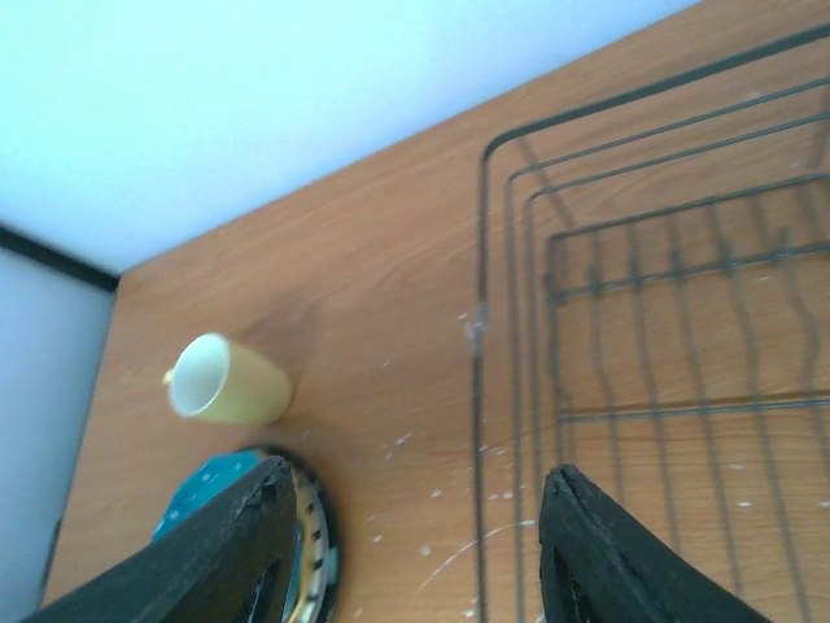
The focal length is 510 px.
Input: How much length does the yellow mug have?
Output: ~0.12 meters
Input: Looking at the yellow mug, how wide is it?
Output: ~0.08 meters
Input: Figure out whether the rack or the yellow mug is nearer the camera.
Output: the rack
